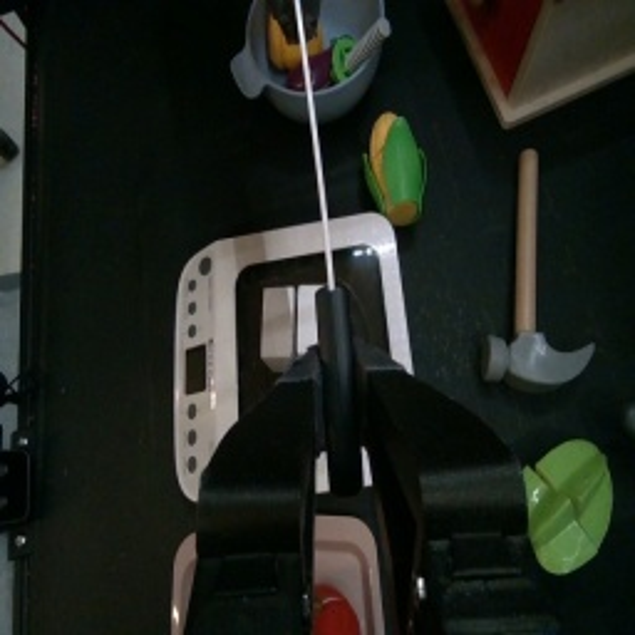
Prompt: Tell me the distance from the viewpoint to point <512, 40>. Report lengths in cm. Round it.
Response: 30 centimetres

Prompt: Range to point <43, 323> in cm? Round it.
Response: 34 centimetres

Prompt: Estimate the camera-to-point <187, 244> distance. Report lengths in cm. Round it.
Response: 35 centimetres

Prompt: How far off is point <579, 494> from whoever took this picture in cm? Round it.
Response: 24 centimetres

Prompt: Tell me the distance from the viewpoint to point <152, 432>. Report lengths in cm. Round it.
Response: 31 centimetres

